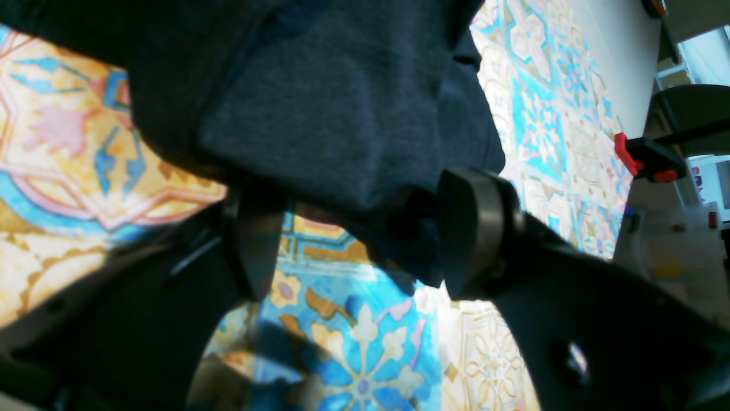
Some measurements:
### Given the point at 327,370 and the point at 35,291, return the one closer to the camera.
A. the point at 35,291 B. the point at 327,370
A

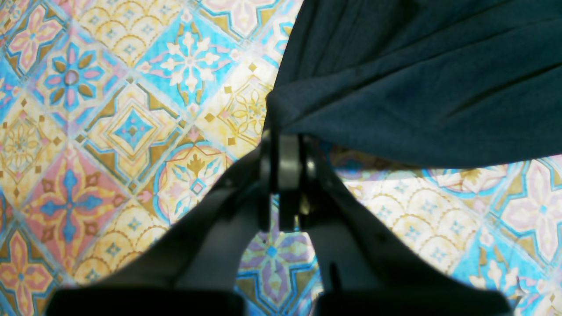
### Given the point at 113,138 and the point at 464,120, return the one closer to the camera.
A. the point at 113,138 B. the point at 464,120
B

